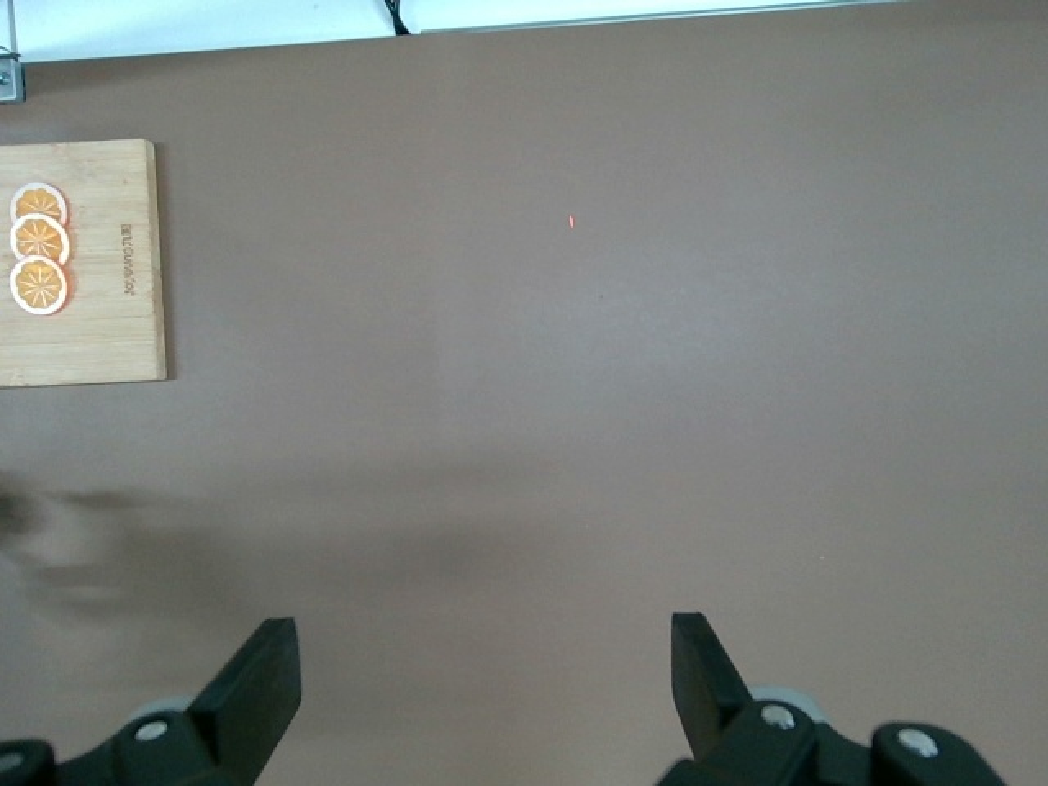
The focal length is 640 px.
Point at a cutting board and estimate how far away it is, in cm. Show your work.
Position in the image: (103, 336)
Edge pixels: (73, 143), (83, 382)
Span in the image = sqrt((83 - 73)^2 + (382 - 143)^2) = 239 px
True span ≈ 23.4 cm
Distance = focal length * true span / span in the image = 640 * 23.4 / 239 = 62.7 cm
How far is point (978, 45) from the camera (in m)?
0.603
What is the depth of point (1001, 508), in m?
0.615
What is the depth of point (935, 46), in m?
0.604
